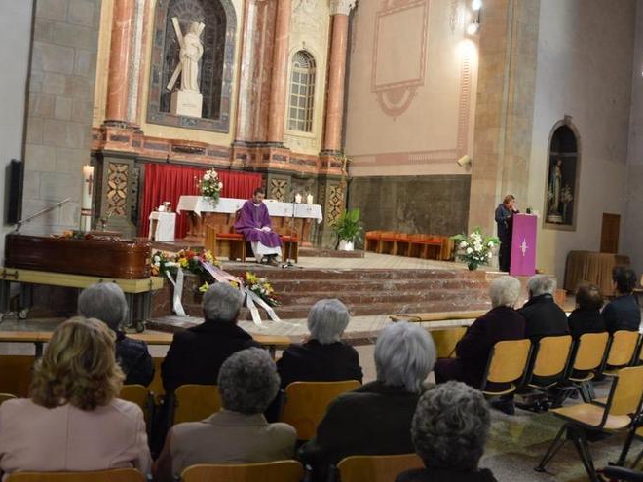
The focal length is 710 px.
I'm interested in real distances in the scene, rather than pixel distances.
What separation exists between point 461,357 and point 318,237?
12.4 m

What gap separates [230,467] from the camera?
222 centimetres

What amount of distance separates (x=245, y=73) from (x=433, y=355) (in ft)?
48.2

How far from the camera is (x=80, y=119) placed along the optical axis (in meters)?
8.92

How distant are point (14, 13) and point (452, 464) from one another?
831 cm

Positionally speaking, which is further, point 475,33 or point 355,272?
point 475,33

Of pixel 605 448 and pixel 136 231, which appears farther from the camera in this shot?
pixel 136 231

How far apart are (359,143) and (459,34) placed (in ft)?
12.5

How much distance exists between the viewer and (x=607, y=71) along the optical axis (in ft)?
53.9

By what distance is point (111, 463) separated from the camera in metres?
2.34

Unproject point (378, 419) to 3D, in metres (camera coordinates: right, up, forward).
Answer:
(0.22, -0.67, 2.69)

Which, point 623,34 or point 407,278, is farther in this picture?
point 623,34

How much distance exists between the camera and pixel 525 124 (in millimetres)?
14462

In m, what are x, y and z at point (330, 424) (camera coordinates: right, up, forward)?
(0.04, -0.70, 2.74)

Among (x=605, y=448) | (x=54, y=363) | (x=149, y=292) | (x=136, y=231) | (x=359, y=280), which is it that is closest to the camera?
(x=54, y=363)

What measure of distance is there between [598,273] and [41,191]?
11.6 meters

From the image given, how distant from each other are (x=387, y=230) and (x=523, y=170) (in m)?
3.73

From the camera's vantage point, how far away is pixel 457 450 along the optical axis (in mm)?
2071

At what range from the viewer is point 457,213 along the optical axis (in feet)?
49.8

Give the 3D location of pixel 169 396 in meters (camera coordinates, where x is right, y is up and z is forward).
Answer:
(-0.74, -0.75, 3.47)

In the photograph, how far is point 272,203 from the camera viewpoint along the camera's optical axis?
14.2 meters

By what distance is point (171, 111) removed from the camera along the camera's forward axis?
52.2 feet

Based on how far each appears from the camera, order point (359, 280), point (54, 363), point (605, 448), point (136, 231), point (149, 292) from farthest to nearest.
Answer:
point (136, 231) > point (359, 280) > point (149, 292) > point (605, 448) > point (54, 363)
